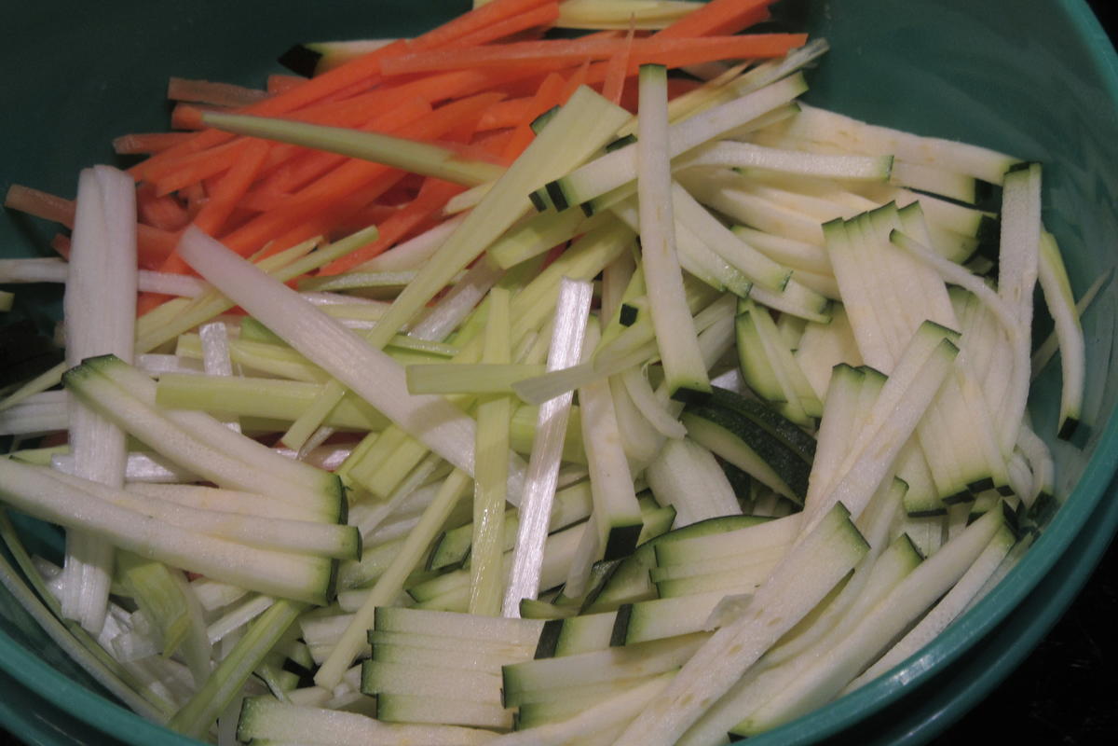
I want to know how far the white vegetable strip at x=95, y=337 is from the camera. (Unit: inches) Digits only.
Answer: 8.3
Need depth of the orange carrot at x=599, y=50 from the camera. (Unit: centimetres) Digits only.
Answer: 22.7
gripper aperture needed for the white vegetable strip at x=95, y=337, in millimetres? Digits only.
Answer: 9
